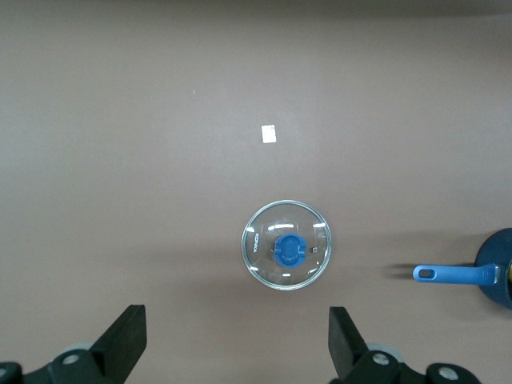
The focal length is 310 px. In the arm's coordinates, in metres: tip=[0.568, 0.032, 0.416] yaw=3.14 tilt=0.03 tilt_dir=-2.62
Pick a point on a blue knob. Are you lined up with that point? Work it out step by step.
Blue knob: pixel (290, 246)
Spot straight below the gripper: (247, 211)
Error right in the image: about 0.075 m
Error up in the image: about -0.057 m
Image right, in the arm's axes = (cos(yaw), sin(yaw)) = (cos(3.14), sin(3.14)) = (-1.000, 0.002)
Image up, in the arm's axes = (-sin(yaw), cos(yaw)) = (-0.002, -1.000)
Move = error right * image right + error up * image up = 0.075 * (-1.000, 0.002) + (-0.057) * (-0.002, -1.000) = (-0.075, 0.057) m
Goal = tip + move = (0.568, 0.032) + (-0.075, 0.057) = (0.493, 0.089) m
Length of the move = sqrt((-0.075)^2 + 0.057^2) = 0.094 m
Lined up (within 0.02 m)? 0.094 >= 0.02, so no
